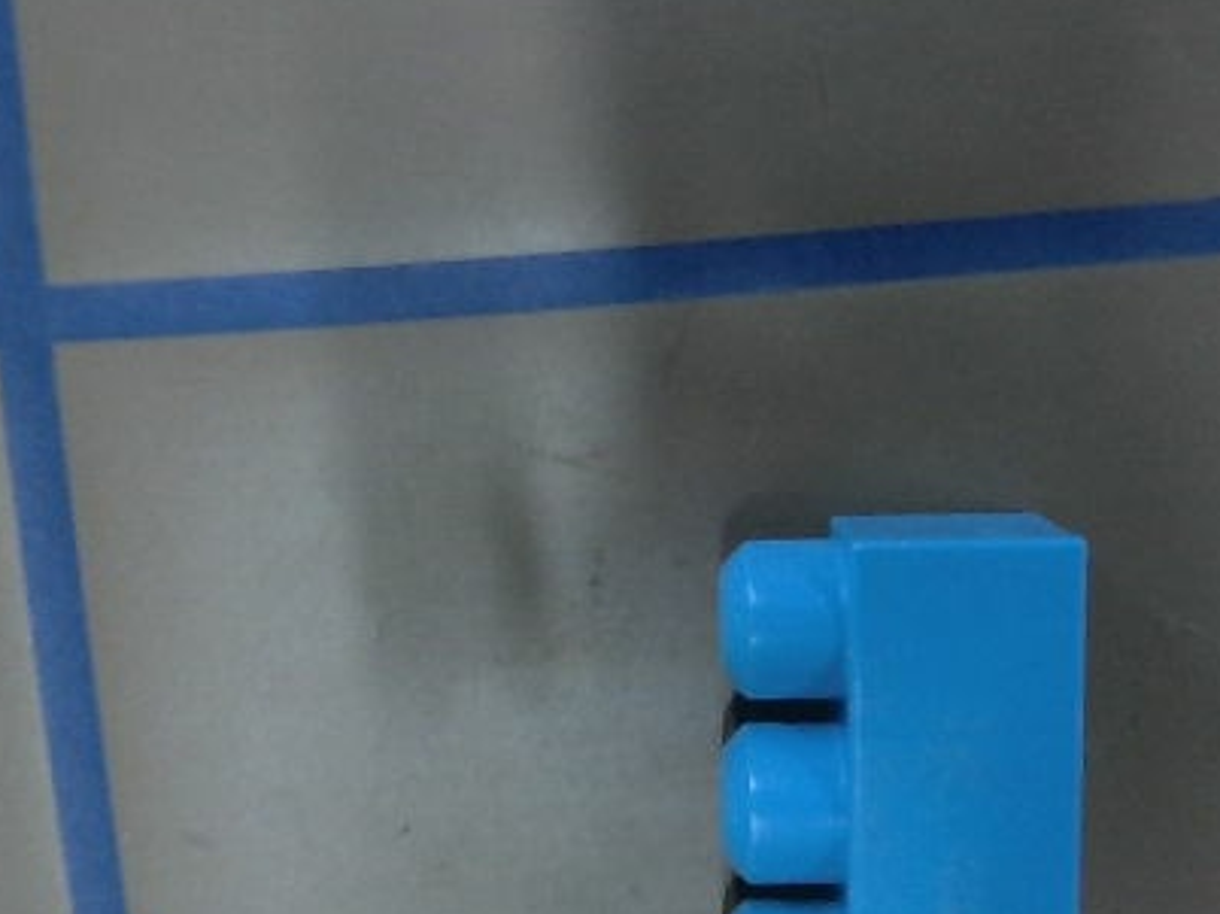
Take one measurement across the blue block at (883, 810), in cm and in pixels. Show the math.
Real size: about 5.6 cm
Opposite edges: (723, 810), (1081, 810)
Apparent size = 1081 - 723 = 358 px
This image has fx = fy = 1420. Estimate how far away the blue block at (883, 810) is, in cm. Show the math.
Depth = focal length * real size / apparent size = 1420 * 5.6 / 358 = 22.2 cm
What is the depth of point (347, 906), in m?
0.257
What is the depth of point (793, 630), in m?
0.219
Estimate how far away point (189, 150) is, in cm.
23.4
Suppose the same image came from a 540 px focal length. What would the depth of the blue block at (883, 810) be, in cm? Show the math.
Depth = focal length * real size / apparent size = 540 * 5.6 / 358 = 8.4 cm
